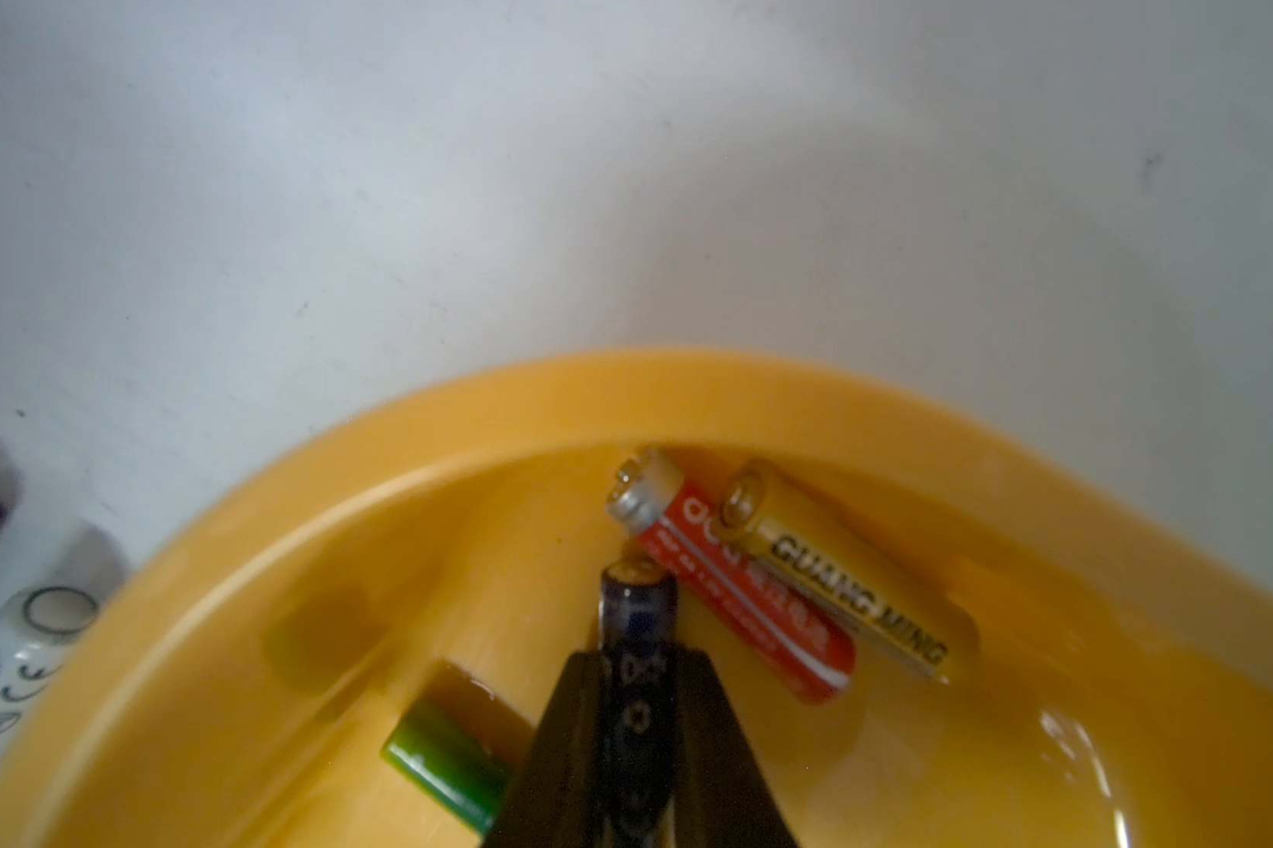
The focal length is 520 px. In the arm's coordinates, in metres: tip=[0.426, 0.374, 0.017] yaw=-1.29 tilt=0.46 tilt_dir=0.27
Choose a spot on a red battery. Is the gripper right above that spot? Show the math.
Red battery: pixel (738, 597)
Spot straight below the gripper: (630, 679)
Gap right in the picture ~ 0.017 m
Gap up in the picture ~ 0.019 m
Picture right, in the arm's axes = (cos(yaw), sin(yaw)) = (cos(-1.29), sin(-1.29)) = (0.277, -0.961)
Picture up, in the arm's axes = (-sin(yaw), cos(yaw)) = (0.961, 0.277)
Move = gap right * picture right + gap up * picture up = 0.017 * (0.277, -0.961) + 0.019 * (0.961, 0.277) = (0.023, -0.011) m
Target = tip + move = (0.426, 0.374) + (0.023, -0.011) = (0.449, 0.363) m
Length of the move = sqrt(0.023**2 + (-0.011)**2) = 0.025 m
Lined up (within 0.02 m)? 0.025 >= 0.02, so no
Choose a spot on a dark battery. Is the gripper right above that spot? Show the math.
Dark battery: pixel (638, 597)
Spot straight below the gripper: (630, 679)
Gap right in the picture ~ 0.000 m
Gap up in the picture ~ 0.020 m
Picture right, in the arm's axes = (cos(yaw), sin(yaw)) = (cos(-1.29), sin(-1.29)) = (0.277, -0.961)
Picture up, in the arm's axes = (-sin(yaw), cos(yaw)) = (0.961, 0.277)
Move = gap right * picture right + gap up * picture up = 0.000 * (0.277, -0.961) + 0.020 * (0.961, 0.277) = (0.019, 0.006) m
Target = tip + move = (0.426, 0.374) + (0.019, 0.006) = (0.445, 0.380) m
Length of the move = sqrt(0.019**2 + 0.006**2) = 0.01992 m
Lined up (within 0.02 m)? 0.01992 < 0.02, so yes
